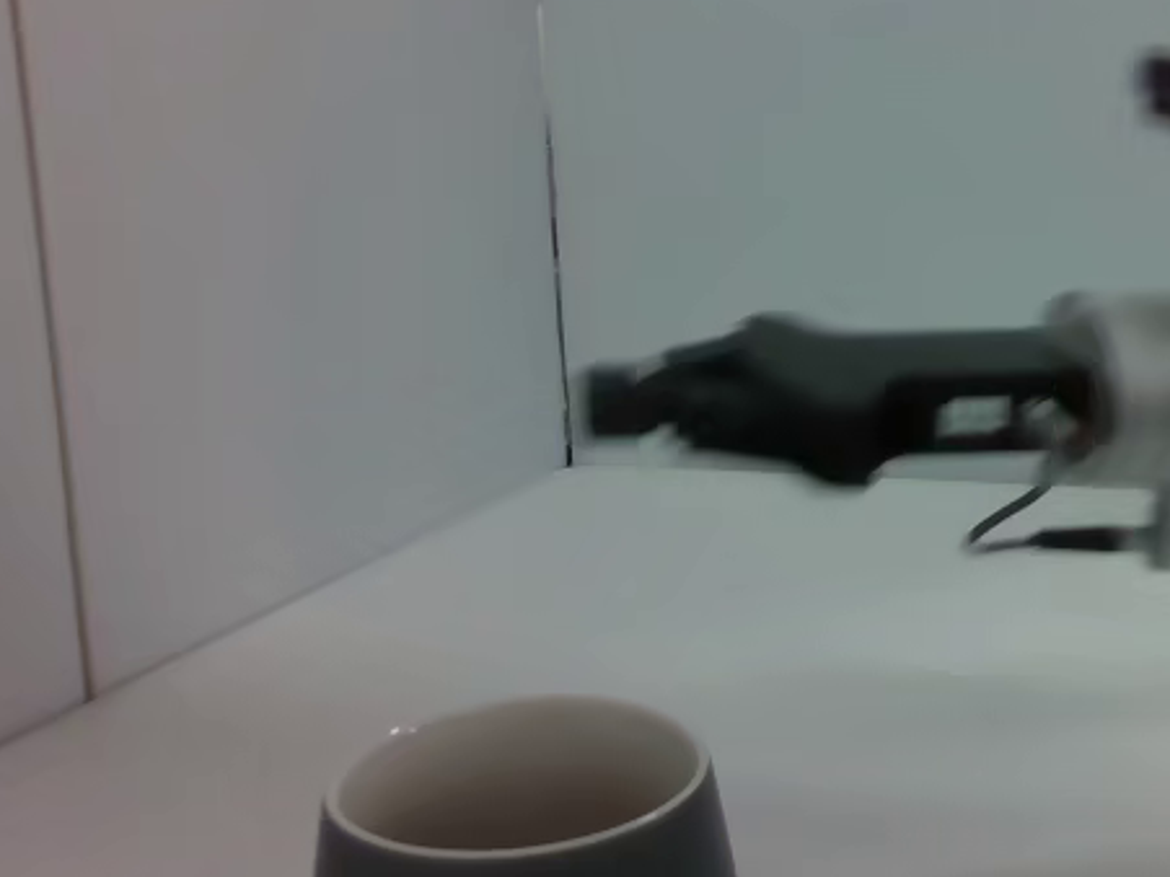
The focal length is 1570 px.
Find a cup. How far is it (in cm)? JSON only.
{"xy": [550, 818], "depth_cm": 35.8}
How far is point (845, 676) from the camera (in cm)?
60.9
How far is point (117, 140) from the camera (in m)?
0.62
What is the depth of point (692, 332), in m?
0.95
